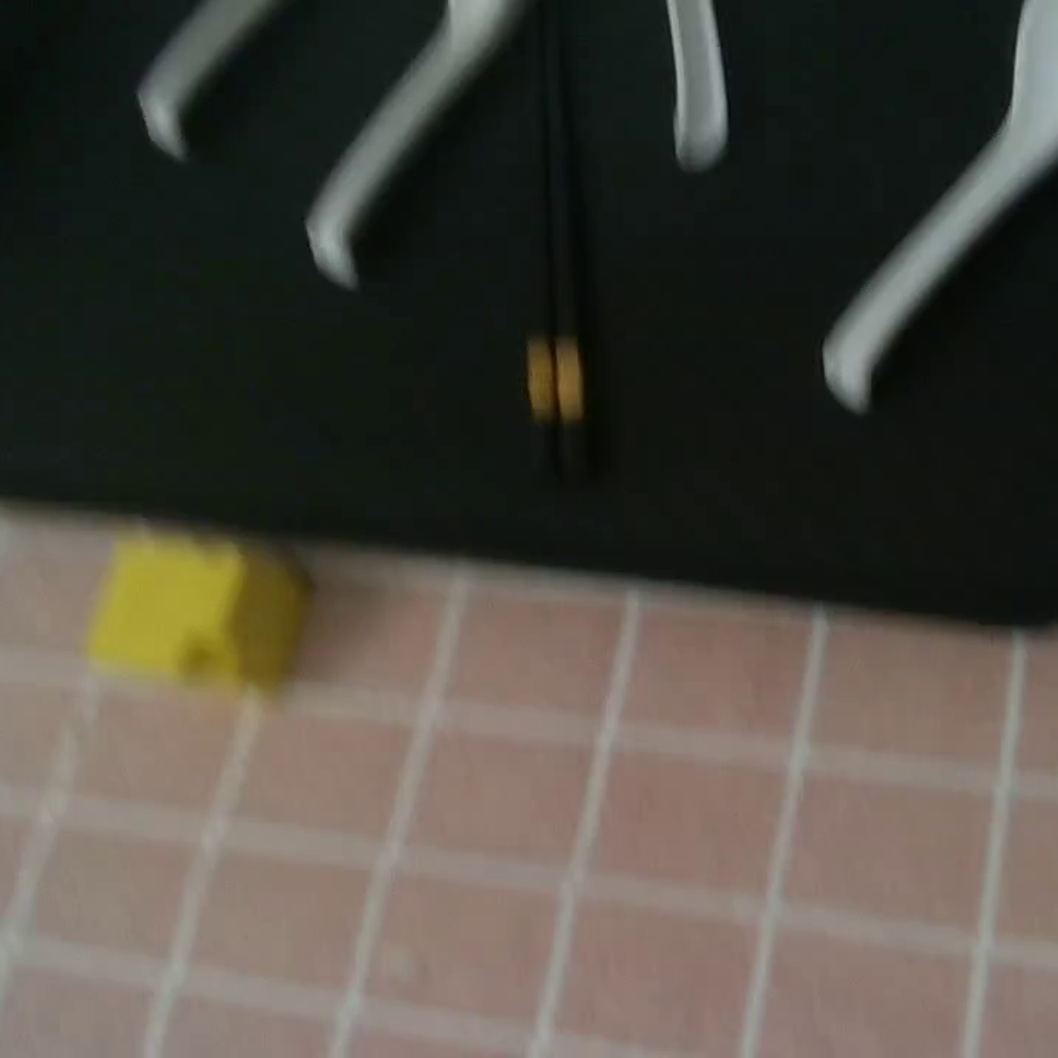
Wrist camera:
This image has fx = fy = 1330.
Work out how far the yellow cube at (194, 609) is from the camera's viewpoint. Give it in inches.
13.6 inches
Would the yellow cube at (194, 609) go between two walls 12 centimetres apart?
yes
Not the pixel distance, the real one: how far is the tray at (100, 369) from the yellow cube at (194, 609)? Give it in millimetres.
111 millimetres
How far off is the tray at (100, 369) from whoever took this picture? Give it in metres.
0.412 metres
